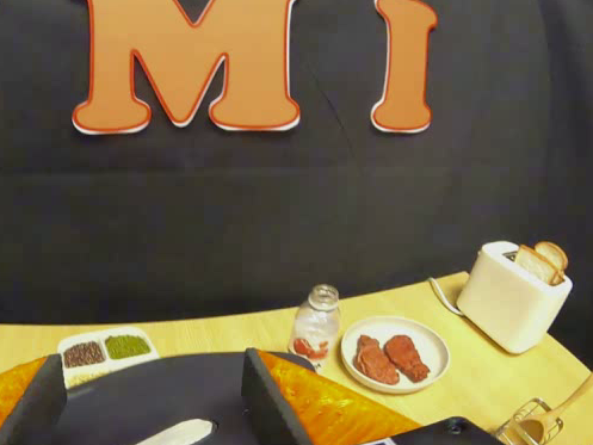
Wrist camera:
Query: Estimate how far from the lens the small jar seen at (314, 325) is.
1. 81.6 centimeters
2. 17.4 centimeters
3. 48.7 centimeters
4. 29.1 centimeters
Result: 3.
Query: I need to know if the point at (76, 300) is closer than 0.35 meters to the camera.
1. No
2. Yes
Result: 1.
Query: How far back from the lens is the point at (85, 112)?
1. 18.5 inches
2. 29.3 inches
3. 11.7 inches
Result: 1.
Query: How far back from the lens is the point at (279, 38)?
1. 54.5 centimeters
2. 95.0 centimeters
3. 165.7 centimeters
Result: 1.
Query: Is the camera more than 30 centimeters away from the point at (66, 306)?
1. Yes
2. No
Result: 1.
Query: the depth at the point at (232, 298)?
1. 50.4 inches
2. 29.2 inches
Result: 2.
